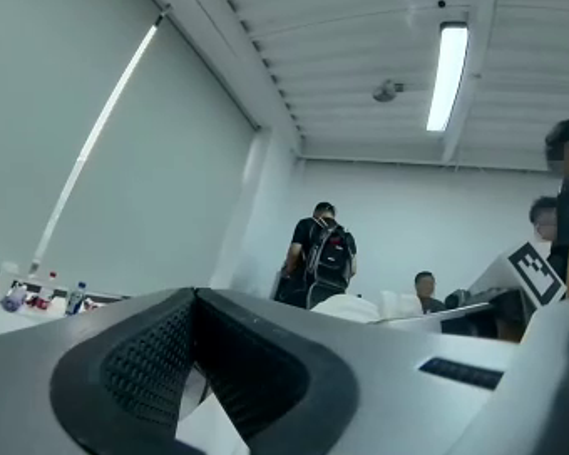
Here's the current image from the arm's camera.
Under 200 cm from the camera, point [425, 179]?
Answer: Nope
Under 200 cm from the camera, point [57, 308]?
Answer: Yep
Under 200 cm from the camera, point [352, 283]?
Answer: Nope
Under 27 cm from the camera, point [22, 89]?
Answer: Nope
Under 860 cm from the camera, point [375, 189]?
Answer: Yep
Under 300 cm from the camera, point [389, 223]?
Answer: Nope
